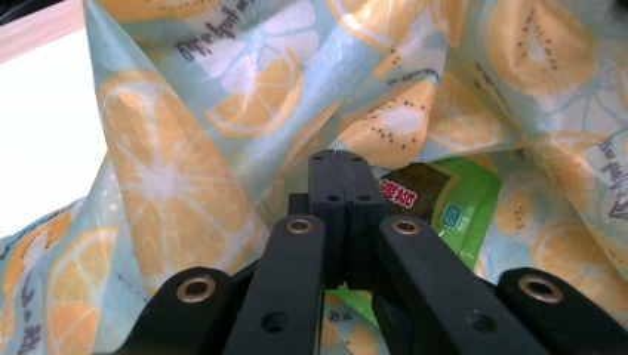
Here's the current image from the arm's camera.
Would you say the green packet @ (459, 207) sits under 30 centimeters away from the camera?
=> Yes.
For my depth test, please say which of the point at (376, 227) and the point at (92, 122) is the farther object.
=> The point at (92, 122).
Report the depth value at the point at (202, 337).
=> 5.0 centimeters.
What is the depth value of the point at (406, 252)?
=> 6.6 centimeters.
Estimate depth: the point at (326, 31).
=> 12.1 centimeters.
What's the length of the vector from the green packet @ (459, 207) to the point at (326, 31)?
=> 11.4 centimeters.
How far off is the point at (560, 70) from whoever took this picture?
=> 12.7 centimeters.
